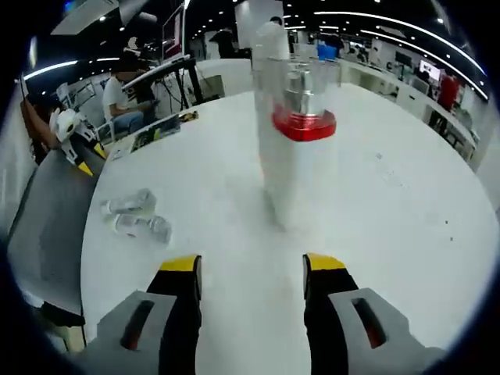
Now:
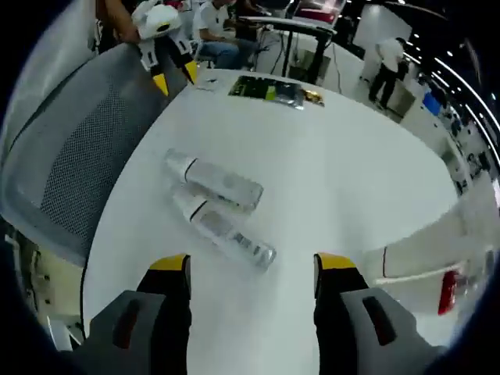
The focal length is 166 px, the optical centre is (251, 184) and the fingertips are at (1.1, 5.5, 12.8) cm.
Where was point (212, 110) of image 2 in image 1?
[123, 168]
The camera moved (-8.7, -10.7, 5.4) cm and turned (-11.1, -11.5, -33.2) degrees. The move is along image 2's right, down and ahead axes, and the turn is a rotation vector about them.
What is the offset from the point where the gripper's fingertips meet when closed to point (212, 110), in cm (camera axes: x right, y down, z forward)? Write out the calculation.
Match in image 1: (123, 168)
Lens distortion: too large to triangulate
Depth ≈ 27.3 cm
Right of the camera ≈ -7.2 cm
Down from the camera ≈ -13.5 cm
From the fingertips = (right, down, depth) − fingertips = (-7.2, -13.5, 27.3) − (1.1, 5.5, 12.8) = (-8.3, -19.0, 14.5) cm
If I closed now, would that point be between the fingertips? no
